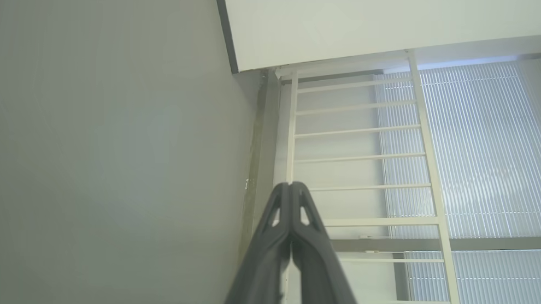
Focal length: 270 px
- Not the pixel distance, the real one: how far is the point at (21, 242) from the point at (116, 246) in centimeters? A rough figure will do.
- 22 centimetres
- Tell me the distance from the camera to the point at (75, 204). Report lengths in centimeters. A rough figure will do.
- 66 centimetres
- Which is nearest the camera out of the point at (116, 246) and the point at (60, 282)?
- The point at (60, 282)
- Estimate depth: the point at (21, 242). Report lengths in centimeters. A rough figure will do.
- 55 centimetres
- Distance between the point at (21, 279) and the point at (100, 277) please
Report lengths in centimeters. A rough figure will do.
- 17 centimetres
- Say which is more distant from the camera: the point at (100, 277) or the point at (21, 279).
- The point at (100, 277)
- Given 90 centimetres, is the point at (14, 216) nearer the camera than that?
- Yes
